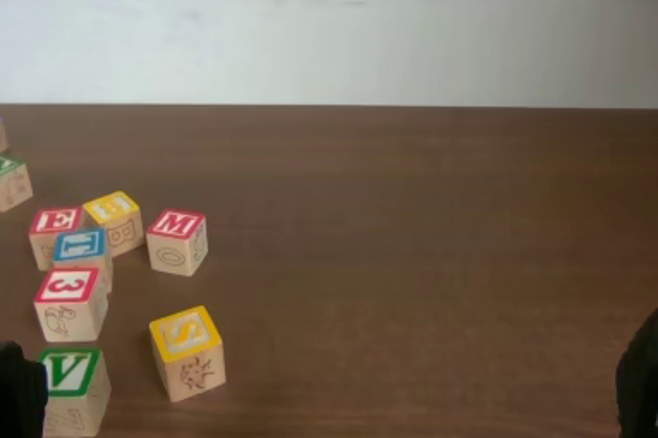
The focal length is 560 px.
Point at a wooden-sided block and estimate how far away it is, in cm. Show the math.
Location: (79, 389)
Opposite edges: (75, 349), (75, 437)
Size in pixels = 437 - 349 = 88 px
Actual size ≈ 4.1 cm
Distance from the camera = focal length * actual size / size in pixels = 560 * 4.1 / 88 = 26.1 cm
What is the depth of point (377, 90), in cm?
62.5
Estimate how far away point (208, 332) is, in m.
0.289
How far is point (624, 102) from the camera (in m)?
0.638
